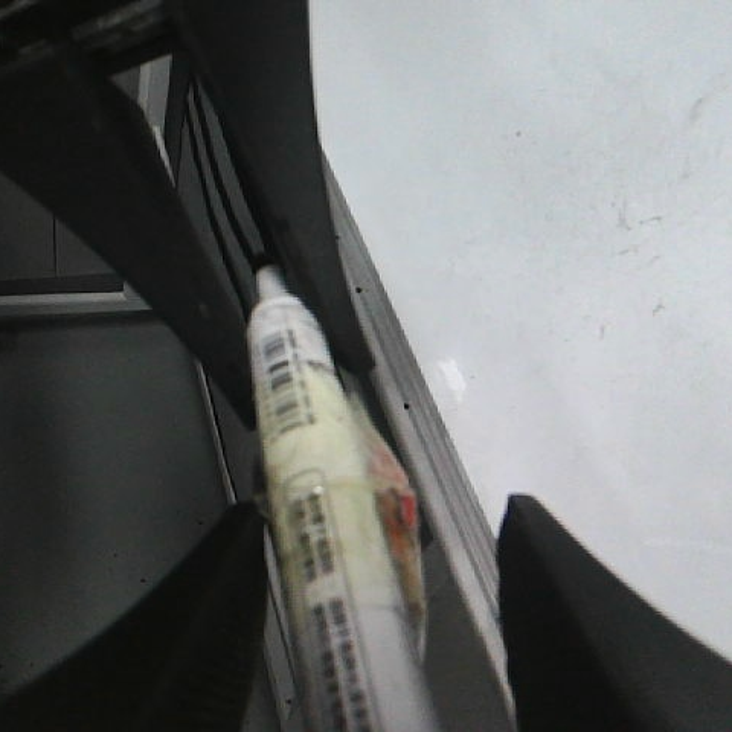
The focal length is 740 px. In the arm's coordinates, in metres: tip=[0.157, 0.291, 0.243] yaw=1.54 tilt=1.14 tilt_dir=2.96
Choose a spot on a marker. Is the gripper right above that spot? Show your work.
Marker: pixel (316, 505)
Spot straight below the gripper: (394, 553)
Error right in the picture ≈ -0.017 m
Error up in the picture ≈ -0.007 m, ignoring height (the point only appears above the landing spot because of the viewpoint)
Picture right, in the arm's axes = (cos(yaw), sin(yaw)) = (cos(1.54), sin(1.54)) = (0.031, 1.000)
Picture up, in the arm's axes = (-sin(yaw), cos(yaw)) = (-1.000, 0.031)
Move = error right × picture right + error up × picture up = -0.017 × (0.031, 1.000) + (-0.007) × (-1.000, 0.031) = (0.006, -0.017) m
Target = tip + move = (0.157, 0.291) + (0.006, -0.017) = (0.163, 0.274) m
Length of the move = √(0.006² + (-0.017)²) = 0.018 m
Lined up (within 0.02 m)? 0.018 < 0.02, so yes
